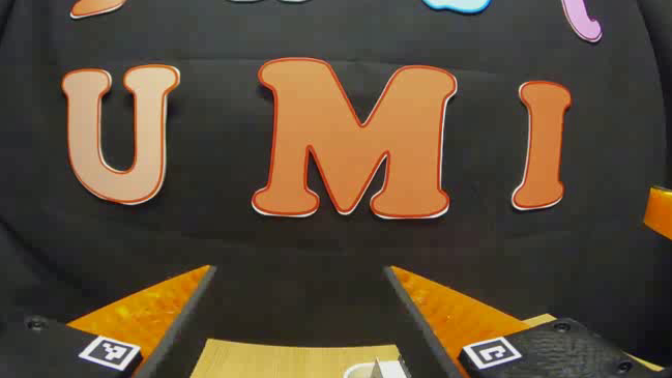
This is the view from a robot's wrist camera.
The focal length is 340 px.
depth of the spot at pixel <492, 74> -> about 57.4 cm
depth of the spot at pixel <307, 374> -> about 62.6 cm
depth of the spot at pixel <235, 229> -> about 63.1 cm
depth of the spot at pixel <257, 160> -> about 60.2 cm
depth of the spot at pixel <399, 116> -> about 59.6 cm
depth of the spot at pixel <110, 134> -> about 57.1 cm
